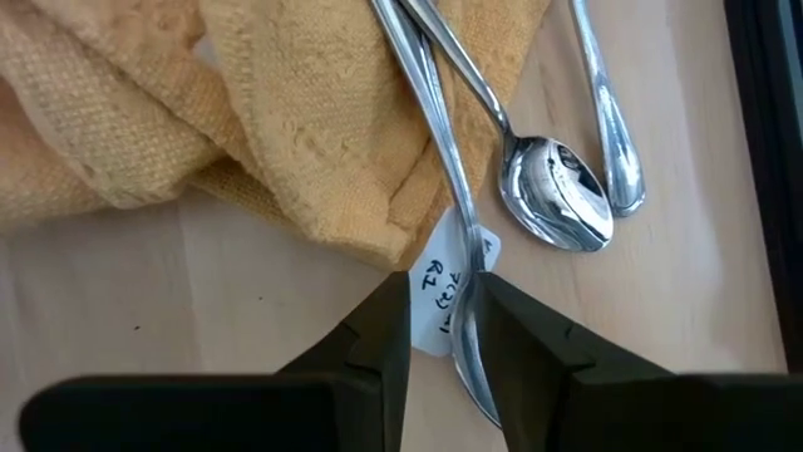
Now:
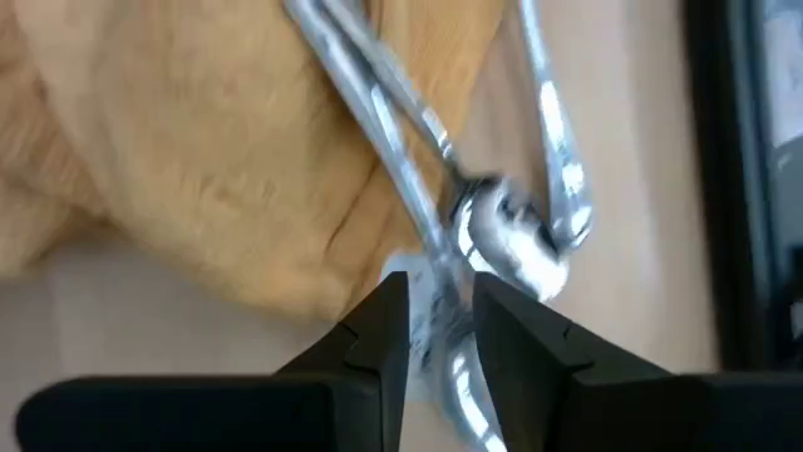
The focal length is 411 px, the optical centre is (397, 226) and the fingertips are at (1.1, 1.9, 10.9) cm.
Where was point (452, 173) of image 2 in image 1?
[505, 132]
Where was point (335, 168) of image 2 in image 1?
[397, 135]
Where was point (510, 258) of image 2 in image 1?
[558, 200]
